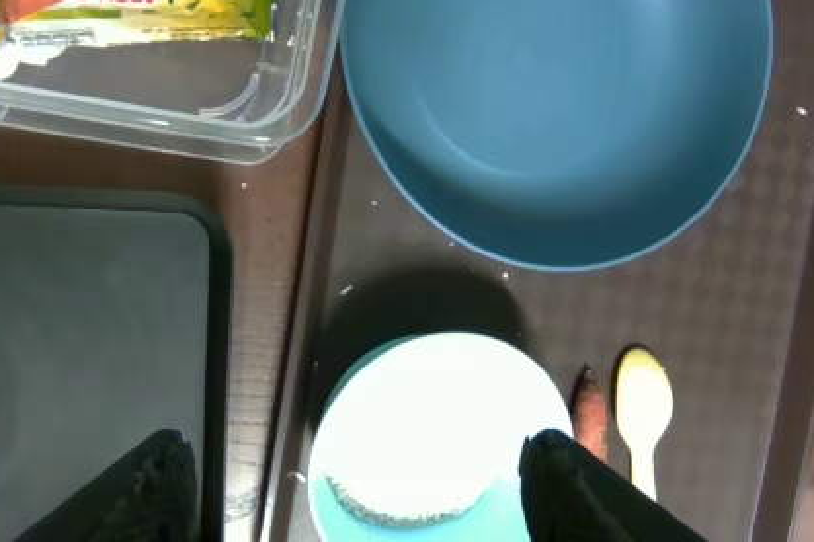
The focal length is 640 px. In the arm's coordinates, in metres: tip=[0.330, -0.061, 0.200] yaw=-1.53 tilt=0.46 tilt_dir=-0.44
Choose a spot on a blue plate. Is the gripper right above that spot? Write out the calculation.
Blue plate: pixel (559, 36)
Where the gripper would land: (252, 288)
Offset right in the picture ≈ 0.150 m
Offset up in the picture ≈ 0.126 m
Picture right, in the arm's axes = (cos(yaw), sin(yaw)) = (cos(-1.53), sin(-1.53)) = (0.041, -0.999)
Picture up, in the arm's axes = (-sin(yaw), cos(yaw)) = (0.999, 0.041)
Move = offset right × picture right + offset up × picture up = 0.150 × (0.041, -0.999) + 0.126 × (0.999, 0.041) = (0.132, -0.145) m
Target = tip + move = (0.330, -0.061) + (0.132, -0.145) = (0.462, -0.206) m
Distance to move = √(0.132² + (-0.145)²) = 0.196 m
Lined up (within 0.02 m)? 0.196 ≥ 0.02, so no
